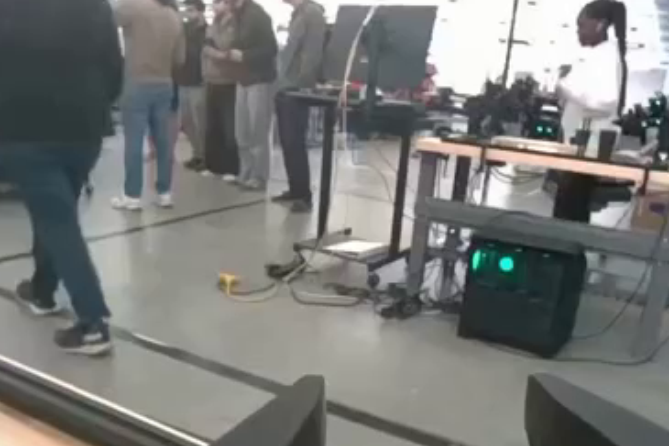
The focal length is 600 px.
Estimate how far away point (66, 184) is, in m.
2.248
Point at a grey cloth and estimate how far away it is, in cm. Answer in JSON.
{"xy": [299, 59], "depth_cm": 341.3}
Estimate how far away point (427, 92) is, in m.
3.218
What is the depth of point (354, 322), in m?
2.889
